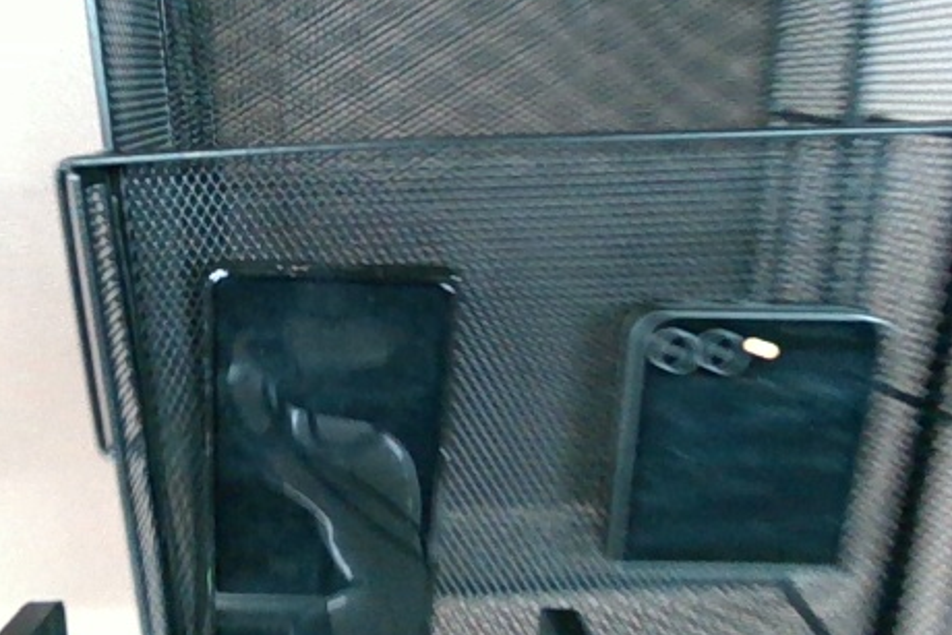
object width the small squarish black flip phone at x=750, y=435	7 centimetres
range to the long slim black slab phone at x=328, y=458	24 centimetres
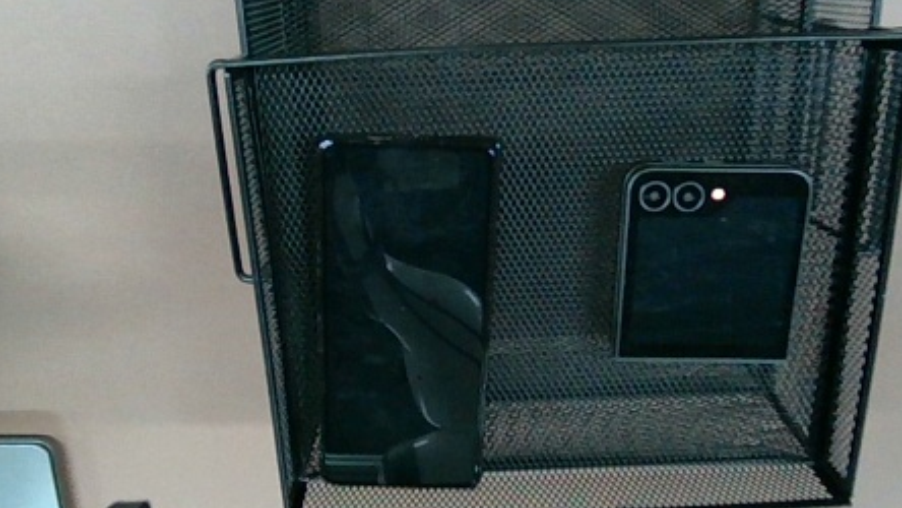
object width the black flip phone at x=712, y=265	7 centimetres
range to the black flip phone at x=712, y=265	31 centimetres
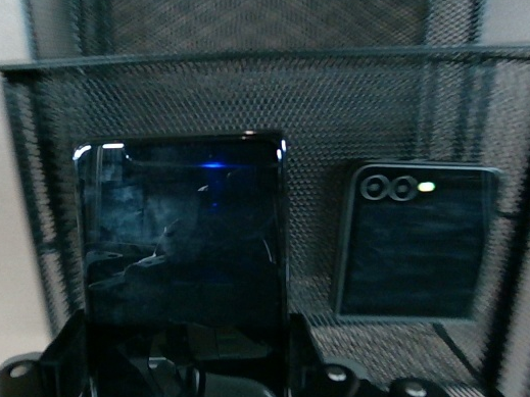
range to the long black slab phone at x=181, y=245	14 centimetres
